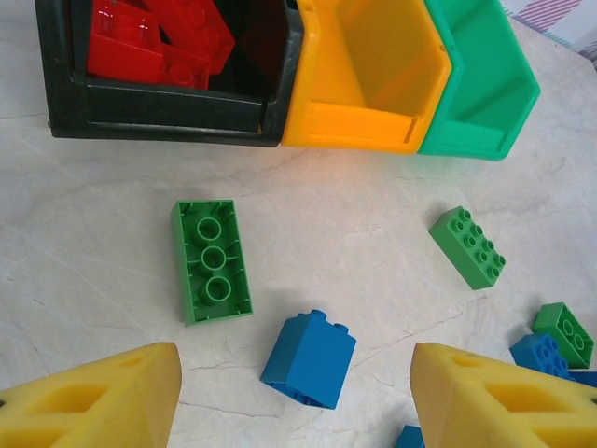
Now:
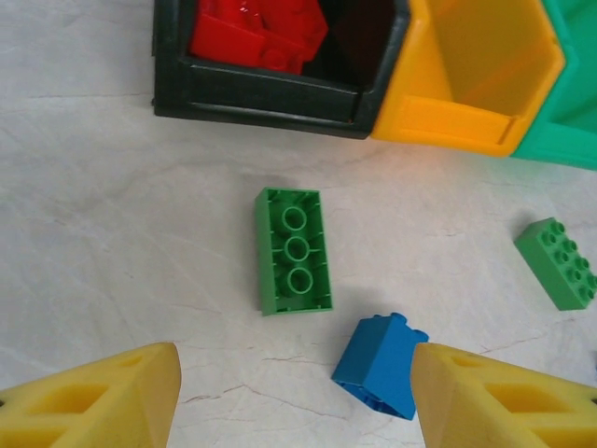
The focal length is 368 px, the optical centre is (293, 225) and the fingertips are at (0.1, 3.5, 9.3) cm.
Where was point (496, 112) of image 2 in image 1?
[399, 113]
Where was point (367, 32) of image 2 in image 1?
[267, 45]
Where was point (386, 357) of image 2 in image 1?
[307, 353]
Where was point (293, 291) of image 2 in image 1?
[212, 300]
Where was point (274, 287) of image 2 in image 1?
[192, 297]
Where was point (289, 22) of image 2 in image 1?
[193, 37]
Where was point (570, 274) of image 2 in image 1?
[478, 256]
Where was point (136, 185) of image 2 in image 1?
[41, 208]
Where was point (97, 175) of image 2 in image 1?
out of view
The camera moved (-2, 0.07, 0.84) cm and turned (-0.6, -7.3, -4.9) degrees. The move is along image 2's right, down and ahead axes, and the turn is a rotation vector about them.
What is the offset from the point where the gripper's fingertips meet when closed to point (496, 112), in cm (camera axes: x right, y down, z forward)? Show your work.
Match in image 1: (399, 113)
Lens distortion: small
With the camera's turn undone = (399, 113) rotated by (0.6, 7.3, 4.9) degrees = (462, 115)
Shift in x = 462 - 496 = -34 px
Pixels from centre = 462 - 293 = 169 px
Depth = (focal length * move right - pixels from centre * move ahead) / shift = (368 * (-2) - 169 * 0.84) / (-34) = (-736 - 141.96) / (-34) = -877.96 / (-34) = 25.8 cm
Right of the camera ~ 14.5 cm
Down from the camera ~ -8.0 cm
From the fingertips = (right, down, depth) - fingertips = (14.5, -8.0, 25.8) - (0.1, 3.5, 9.3) = (14.4, -11.5, 16.5) cm
If I closed now, would that point be between the fingertips? no
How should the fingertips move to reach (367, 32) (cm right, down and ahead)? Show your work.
Match in image 1: (267, 45)
Lens distortion: small
With the camera's turn undone = (267, 45) rotated by (0.6, 7.3, 4.9) degrees = (330, 40)
Shift in x = 330 - 367 = -37 px
Pixels from centre = 330 - 293 = 37 px
Depth = (focal length * move right - pixels from centre * move ahead) / shift = (368 * (-2) - 37 * 0.84) / (-37) = (-736 - 31.08) / (-37) = -767.08 / (-37) = 20.7 cm
Right of the camera = (x - centre x) * depth / focal length = (367 - 293) * 20.7 / 368 = 4.2 cm
Down from the camera = (y - centre y) * depth / focal length = (32 - 225) * 20.7 / 368 = -10.9 cm
From the fingertips = (right, down, depth) - fingertips = (4.2, -10.9, 20.7) - (0.1, 3.5, 9.3) = (4.1, -14.4, 11.4) cm
If I closed now, would that point be between the fingertips? no
